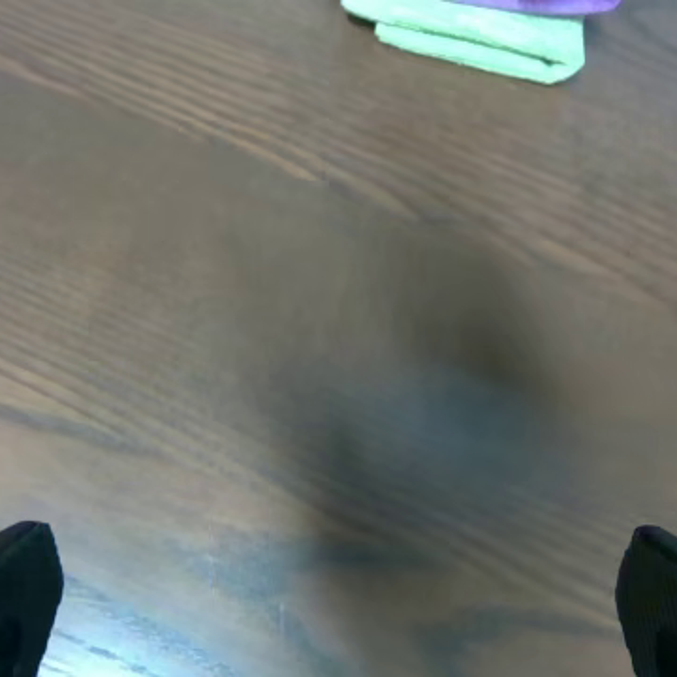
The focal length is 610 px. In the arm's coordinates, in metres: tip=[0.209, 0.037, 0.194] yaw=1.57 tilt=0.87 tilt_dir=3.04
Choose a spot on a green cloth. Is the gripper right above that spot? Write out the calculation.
Green cloth: at (523, 46)
Spot straight below the gripper: (278, 585)
Gap right in the picture ≈ 0.145 m
Gap up in the picture ≈ 0.328 m
Picture right, in the arm's axes = (cos(yaw), sin(yaw)) = (cos(1.57), sin(1.57)) = (0.001, 1.000)
Picture up, in the arm's axes = (-sin(yaw), cos(yaw)) = (-1.000, 0.001)
Move = gap right × picture right + gap up × picture up = 0.145 × (0.001, 1.000) + 0.328 × (-1.000, 0.001) = (-0.328, 0.145) m
New position = tip + move = (0.209, 0.037) + (-0.328, 0.145) = (-0.119, 0.182) m
Distance to move = √((-0.328)² + 0.145²) = 0.359 m
Lined up (within 0.02 m)? 0.359 ≥ 0.02, so no
